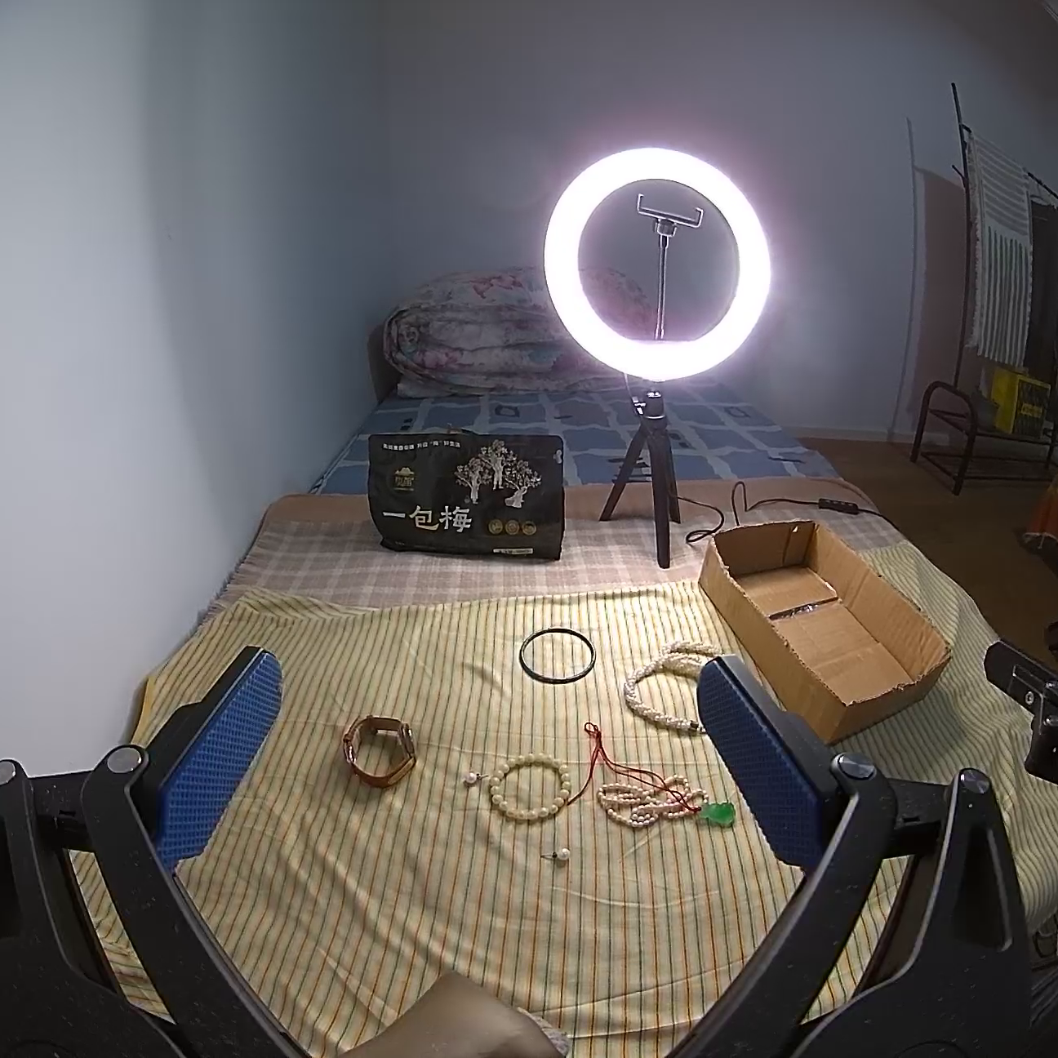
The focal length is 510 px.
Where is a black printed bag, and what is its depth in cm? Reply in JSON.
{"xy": [443, 492], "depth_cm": 59.8}
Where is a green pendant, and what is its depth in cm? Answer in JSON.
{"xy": [716, 812], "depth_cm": 28.9}
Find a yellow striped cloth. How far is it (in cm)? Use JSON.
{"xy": [340, 894], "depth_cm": 25.7}
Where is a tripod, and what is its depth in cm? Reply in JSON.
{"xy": [652, 433], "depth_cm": 56.6}
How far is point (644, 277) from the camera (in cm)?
157.0
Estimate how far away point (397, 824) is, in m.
0.310
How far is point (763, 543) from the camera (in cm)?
51.9
